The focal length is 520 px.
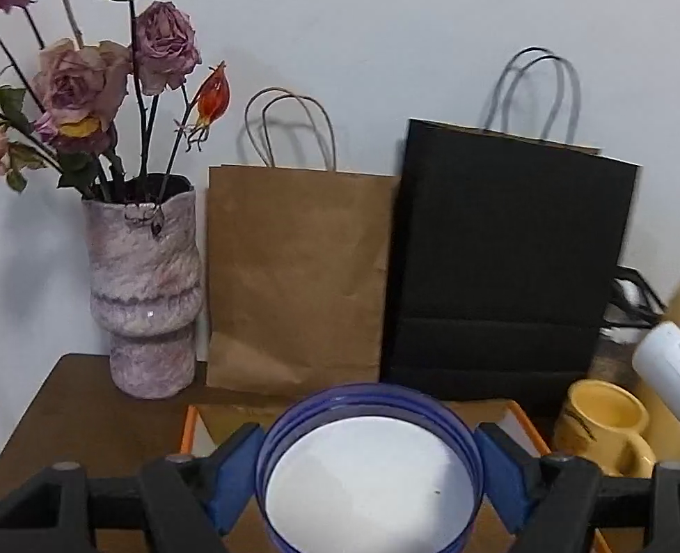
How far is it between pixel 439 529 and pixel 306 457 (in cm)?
4.2

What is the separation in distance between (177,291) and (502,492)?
1.554ft

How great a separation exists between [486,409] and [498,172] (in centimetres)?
24.5

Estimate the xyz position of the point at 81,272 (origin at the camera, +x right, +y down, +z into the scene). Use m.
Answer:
(-0.345, -0.009, 0.631)

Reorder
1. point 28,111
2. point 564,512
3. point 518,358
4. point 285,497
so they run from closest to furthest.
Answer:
point 564,512
point 285,497
point 28,111
point 518,358

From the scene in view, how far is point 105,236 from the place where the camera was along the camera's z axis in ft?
1.587

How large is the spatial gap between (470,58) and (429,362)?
354mm

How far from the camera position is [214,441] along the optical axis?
1.579ft

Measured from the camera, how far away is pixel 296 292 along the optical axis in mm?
578

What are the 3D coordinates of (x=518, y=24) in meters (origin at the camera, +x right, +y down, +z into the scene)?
(0.204, -0.300, 0.535)

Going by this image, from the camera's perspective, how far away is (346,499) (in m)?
0.132

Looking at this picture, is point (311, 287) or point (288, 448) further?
point (311, 287)

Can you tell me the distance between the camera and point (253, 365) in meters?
0.604

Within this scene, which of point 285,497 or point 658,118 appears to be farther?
point 658,118

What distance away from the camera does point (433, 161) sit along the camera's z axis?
0.496 meters

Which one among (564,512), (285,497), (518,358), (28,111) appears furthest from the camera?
(518,358)

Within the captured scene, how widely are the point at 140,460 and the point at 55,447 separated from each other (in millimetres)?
103

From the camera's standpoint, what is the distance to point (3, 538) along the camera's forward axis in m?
0.060

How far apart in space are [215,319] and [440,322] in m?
0.266

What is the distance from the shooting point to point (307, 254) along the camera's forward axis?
22.31 inches

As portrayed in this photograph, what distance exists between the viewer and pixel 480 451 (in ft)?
0.424

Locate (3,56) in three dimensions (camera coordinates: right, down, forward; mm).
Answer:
(-425, -280, 508)

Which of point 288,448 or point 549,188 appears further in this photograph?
point 549,188
